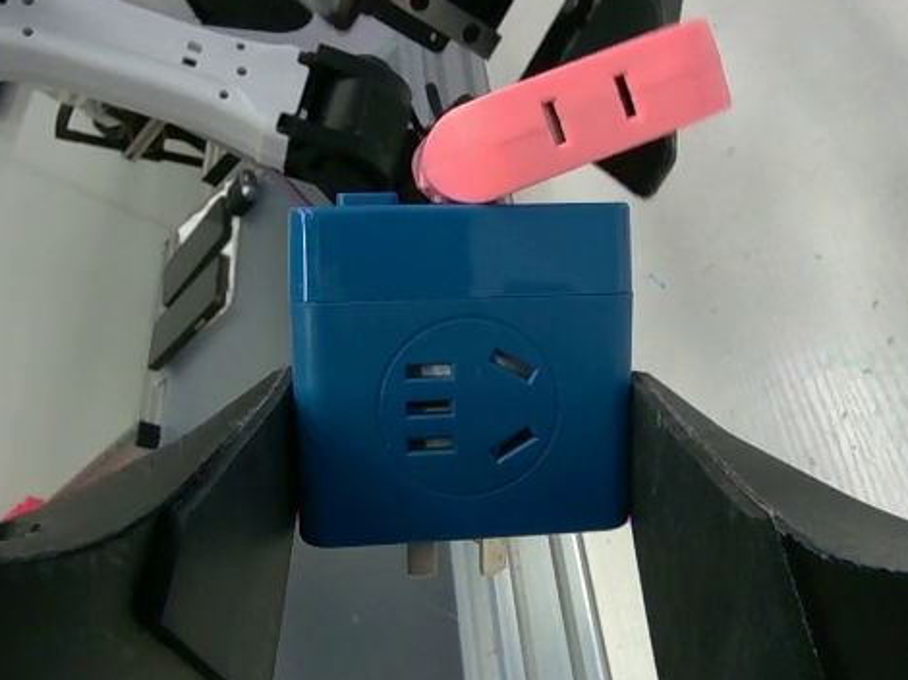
the dark blue socket cube at (464,329) camera depth - 12.6 centimetres
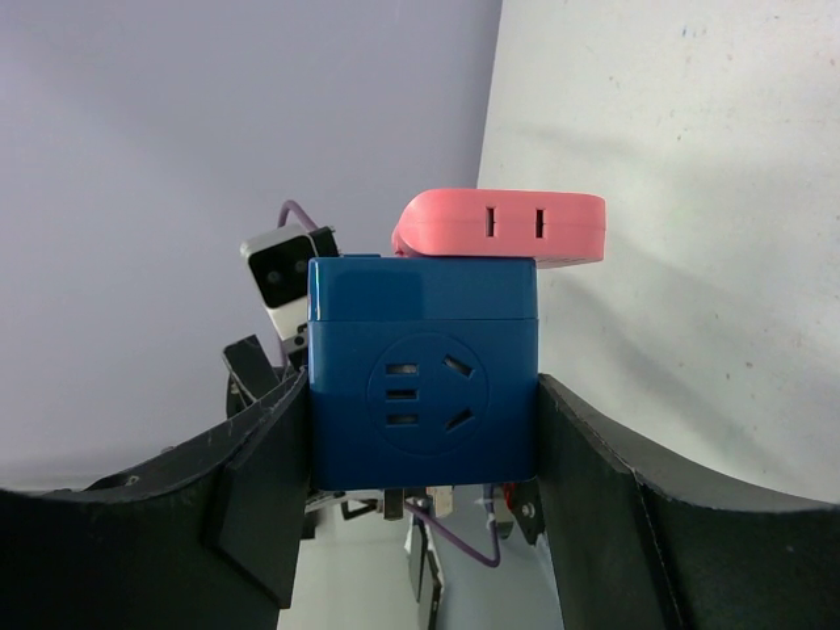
the dark blue socket cube at (424,341) camera depth - 12.7 centimetres
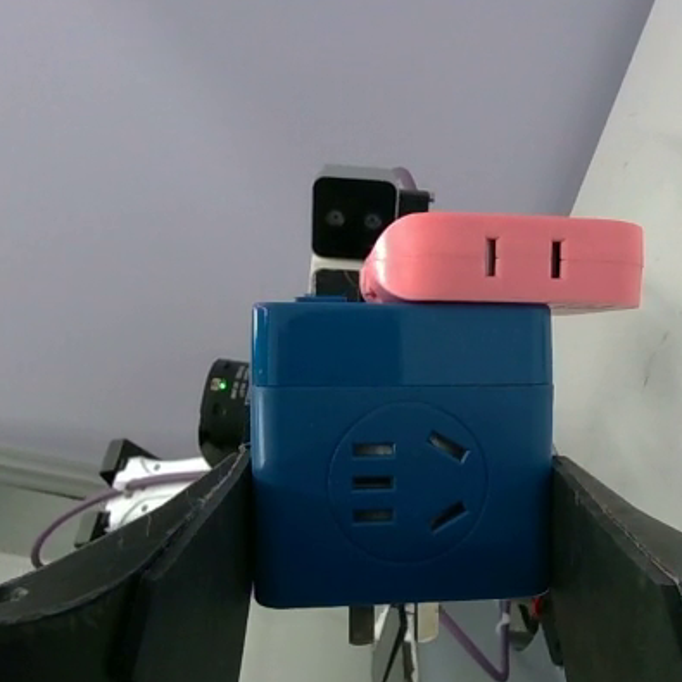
the dark blue cube socket at (403,413) camera depth - 12.7 centimetres
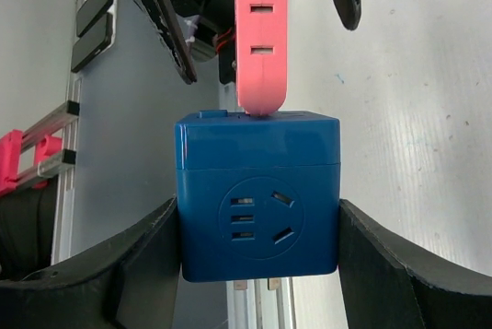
the dark blue socket cube at (259,177) camera depth - 12.7 centimetres
